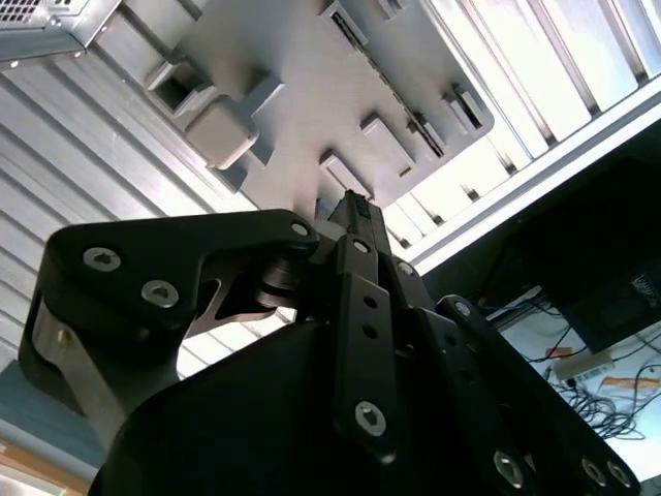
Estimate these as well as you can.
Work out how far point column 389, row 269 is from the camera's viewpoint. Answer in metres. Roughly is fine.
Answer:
0.13 metres
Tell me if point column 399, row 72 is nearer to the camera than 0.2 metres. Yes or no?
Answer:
No
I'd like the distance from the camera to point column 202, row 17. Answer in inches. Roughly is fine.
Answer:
12 inches
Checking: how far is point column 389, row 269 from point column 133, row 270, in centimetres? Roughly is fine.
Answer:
7 centimetres
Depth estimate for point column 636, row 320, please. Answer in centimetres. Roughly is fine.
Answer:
107 centimetres
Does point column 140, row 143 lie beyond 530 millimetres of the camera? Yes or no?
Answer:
No
